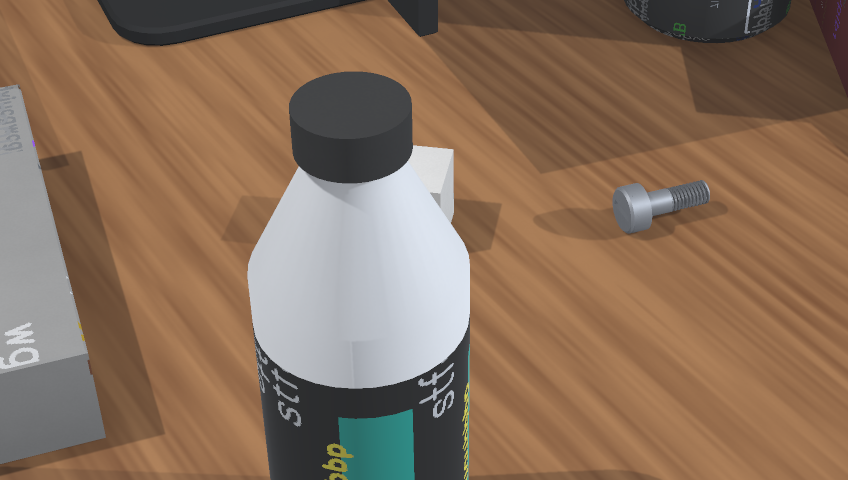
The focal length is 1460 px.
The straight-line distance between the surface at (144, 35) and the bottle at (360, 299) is 0.37 m.
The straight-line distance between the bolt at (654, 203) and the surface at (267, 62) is 0.21 m.
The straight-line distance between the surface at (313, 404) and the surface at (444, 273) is 0.05 m.
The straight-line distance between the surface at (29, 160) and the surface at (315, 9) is 0.21 m.
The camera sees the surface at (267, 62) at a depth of 0.69 m.
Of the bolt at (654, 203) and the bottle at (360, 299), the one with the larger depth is the bolt.
